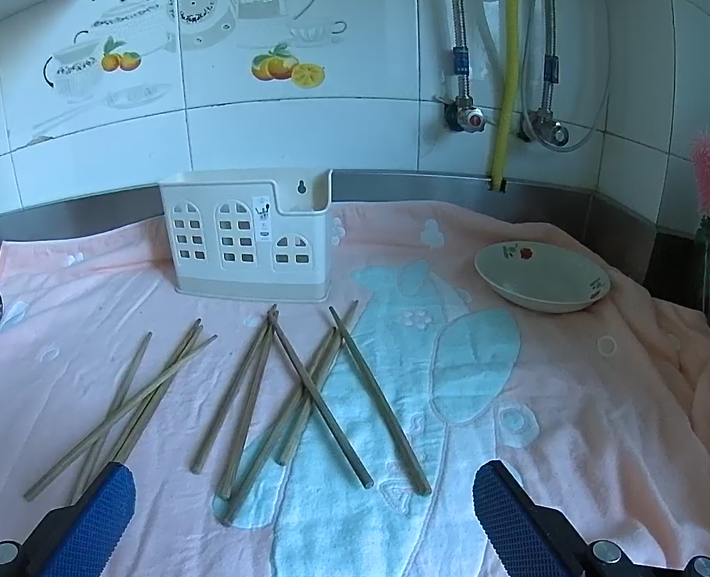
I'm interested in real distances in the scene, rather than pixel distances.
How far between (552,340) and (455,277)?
168mm

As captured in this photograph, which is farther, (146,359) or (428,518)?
(146,359)

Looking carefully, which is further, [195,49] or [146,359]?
[195,49]

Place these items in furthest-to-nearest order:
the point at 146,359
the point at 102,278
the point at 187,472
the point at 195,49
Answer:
1. the point at 102,278
2. the point at 195,49
3. the point at 146,359
4. the point at 187,472

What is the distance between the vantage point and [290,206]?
18.92 inches

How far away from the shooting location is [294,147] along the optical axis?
0.576 metres

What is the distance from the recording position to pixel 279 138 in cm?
56.8

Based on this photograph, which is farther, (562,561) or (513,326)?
(513,326)

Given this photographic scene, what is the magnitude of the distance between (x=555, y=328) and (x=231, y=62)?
1.754 ft

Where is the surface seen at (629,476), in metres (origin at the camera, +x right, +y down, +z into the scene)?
(0.213, 0.129, 0.241)

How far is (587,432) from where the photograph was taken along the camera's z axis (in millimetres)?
293

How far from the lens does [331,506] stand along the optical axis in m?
0.241

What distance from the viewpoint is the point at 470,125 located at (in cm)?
50.8

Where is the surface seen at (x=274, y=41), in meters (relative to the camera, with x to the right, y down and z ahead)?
(-0.097, -0.348, 0.501)

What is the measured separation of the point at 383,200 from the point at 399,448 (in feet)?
1.286

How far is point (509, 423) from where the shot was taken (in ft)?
1.020

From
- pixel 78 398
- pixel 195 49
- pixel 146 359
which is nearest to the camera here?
pixel 78 398

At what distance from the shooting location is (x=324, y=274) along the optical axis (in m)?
0.471

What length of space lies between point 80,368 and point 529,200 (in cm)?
64.5

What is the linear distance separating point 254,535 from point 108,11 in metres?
0.677

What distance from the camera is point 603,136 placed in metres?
0.585

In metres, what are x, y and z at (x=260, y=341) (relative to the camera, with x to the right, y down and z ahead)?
(-0.092, 0.051, 0.402)

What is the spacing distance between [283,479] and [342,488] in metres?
0.041
